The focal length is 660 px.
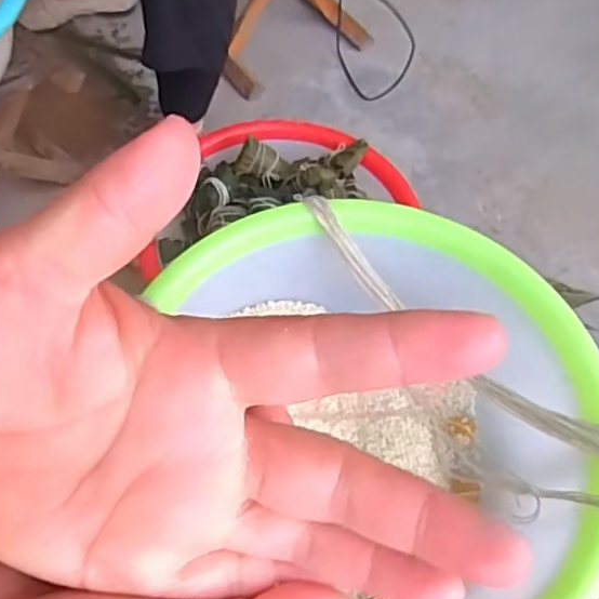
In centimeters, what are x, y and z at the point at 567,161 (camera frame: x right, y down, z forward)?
(41.9, -21.6, 106.9)

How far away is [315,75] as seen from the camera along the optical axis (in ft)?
3.75

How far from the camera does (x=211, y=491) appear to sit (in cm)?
17.2

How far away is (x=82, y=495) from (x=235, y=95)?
0.99 meters

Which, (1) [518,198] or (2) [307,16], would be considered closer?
(1) [518,198]

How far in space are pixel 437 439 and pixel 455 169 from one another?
60.6 cm

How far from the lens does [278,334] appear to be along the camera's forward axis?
161 millimetres

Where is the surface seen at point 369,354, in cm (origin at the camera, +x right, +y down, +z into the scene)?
(1.6, 1.3, 15.6)

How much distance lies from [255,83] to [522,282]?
28.14 inches

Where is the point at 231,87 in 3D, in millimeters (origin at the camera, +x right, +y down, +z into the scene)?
(-112, -345, 1085)

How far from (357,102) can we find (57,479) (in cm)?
102.6

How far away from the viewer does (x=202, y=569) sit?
183mm

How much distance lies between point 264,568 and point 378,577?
0.109 ft

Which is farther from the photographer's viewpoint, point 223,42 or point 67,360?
point 223,42

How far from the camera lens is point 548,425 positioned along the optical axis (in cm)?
48.8

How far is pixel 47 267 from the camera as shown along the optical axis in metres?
0.16

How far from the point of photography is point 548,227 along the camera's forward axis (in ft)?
3.31

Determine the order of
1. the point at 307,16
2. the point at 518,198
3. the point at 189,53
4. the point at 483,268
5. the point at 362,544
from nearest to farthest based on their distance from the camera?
1. the point at 362,544
2. the point at 483,268
3. the point at 189,53
4. the point at 518,198
5. the point at 307,16

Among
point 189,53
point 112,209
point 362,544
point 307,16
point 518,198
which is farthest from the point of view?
point 307,16

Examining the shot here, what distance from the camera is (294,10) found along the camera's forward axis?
1.20 m

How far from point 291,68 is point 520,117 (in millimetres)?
393

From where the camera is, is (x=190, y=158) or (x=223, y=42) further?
(x=223, y=42)

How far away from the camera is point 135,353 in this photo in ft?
0.55
